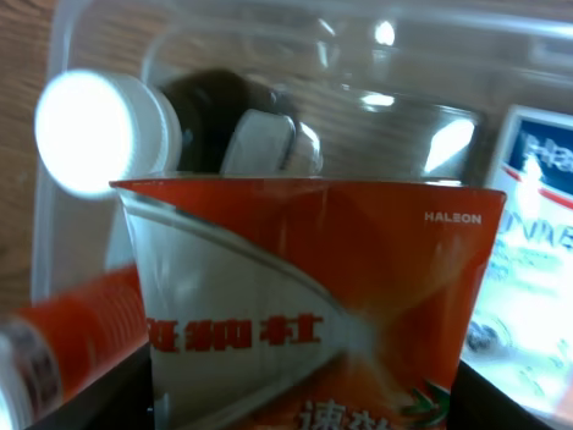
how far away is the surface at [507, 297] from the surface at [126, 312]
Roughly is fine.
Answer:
My estimate is 13cm.
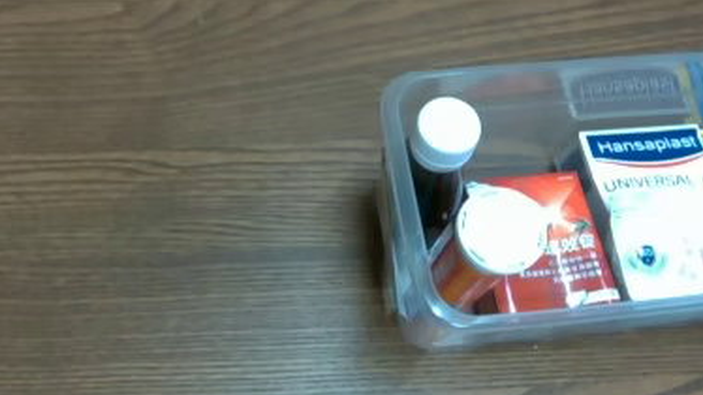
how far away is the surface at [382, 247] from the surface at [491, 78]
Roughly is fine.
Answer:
My estimate is 12cm.
